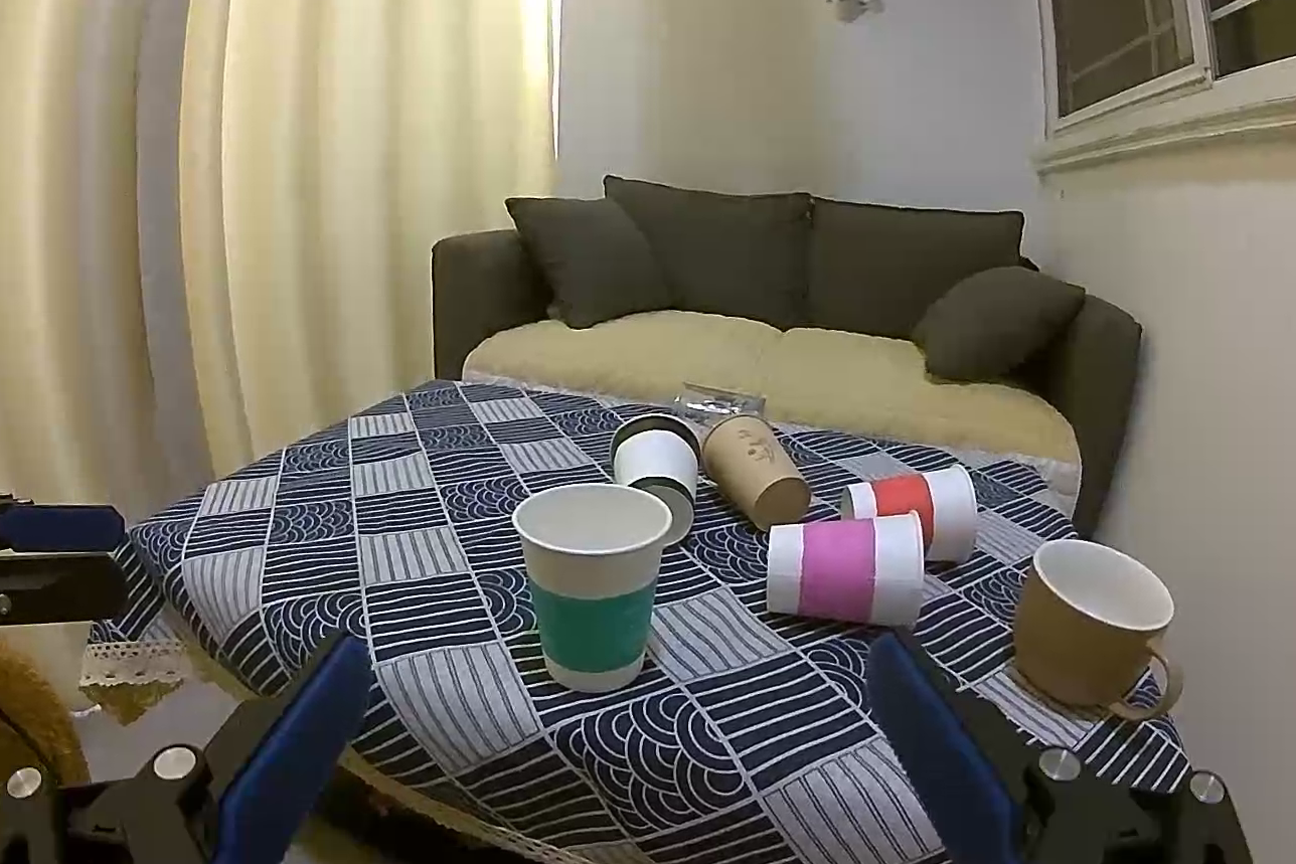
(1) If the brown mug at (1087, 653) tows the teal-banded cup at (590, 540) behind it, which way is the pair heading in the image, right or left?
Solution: right
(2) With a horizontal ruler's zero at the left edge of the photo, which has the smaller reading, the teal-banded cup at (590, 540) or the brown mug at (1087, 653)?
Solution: the teal-banded cup
